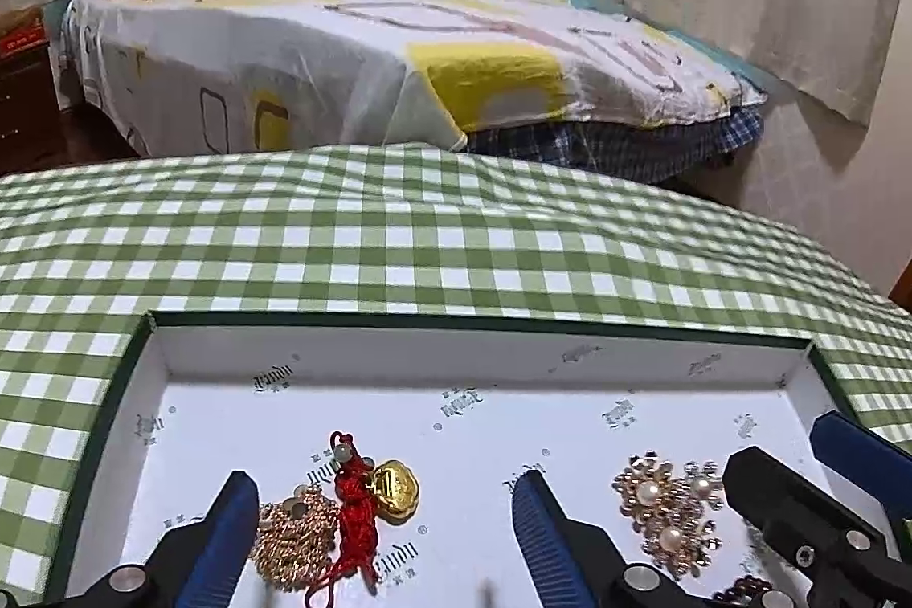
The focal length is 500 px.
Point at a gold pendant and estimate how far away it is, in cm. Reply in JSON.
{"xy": [393, 491], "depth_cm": 16.4}
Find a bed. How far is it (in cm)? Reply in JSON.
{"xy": [387, 41], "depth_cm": 39.6}
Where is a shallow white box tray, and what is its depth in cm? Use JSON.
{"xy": [468, 338], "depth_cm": 18.8}
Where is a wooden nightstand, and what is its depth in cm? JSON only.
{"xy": [2, 97], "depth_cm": 120.4}
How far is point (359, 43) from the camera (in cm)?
39.8
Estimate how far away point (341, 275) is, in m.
0.253
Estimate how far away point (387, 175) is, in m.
0.345
